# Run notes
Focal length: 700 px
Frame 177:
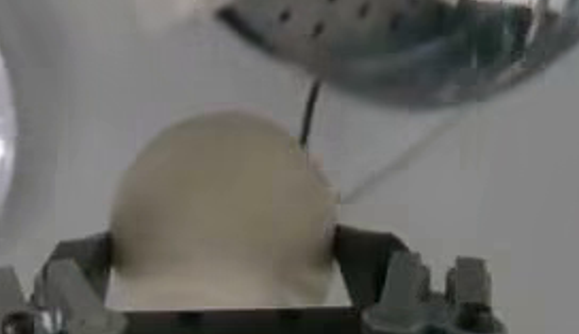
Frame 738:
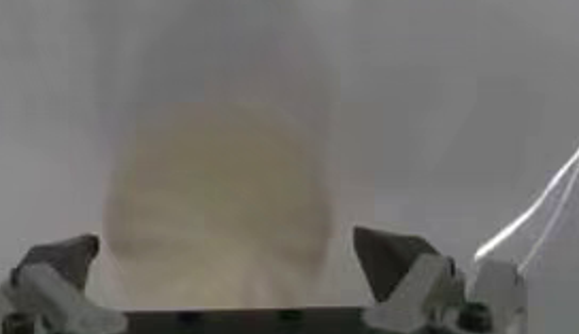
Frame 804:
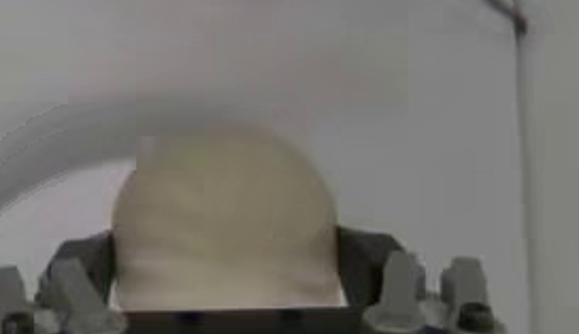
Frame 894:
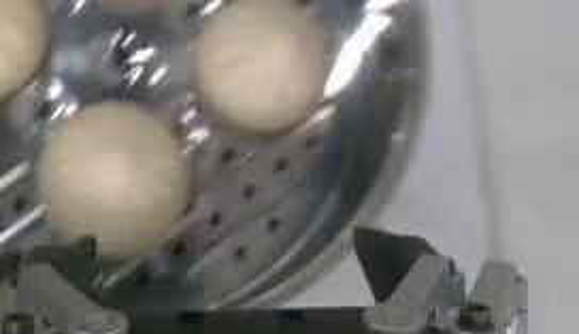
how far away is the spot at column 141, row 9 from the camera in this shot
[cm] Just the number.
38.6

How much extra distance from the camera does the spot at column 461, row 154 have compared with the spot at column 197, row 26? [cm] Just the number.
20.7

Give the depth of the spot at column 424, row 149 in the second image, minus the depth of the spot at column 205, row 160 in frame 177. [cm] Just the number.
5.8

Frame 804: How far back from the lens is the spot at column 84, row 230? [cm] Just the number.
47.1

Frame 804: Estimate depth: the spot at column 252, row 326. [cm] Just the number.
17.2

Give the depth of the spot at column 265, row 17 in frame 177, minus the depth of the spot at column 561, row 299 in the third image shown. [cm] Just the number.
-19.6

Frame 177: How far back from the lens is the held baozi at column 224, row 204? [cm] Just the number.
22.5

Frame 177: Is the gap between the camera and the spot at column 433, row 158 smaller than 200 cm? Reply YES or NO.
YES

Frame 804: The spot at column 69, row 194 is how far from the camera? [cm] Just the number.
45.9

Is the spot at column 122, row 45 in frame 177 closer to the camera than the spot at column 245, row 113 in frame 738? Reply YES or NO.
NO

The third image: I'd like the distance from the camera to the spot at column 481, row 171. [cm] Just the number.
59.5

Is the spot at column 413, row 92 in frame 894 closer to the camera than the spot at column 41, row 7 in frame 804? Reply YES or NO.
YES

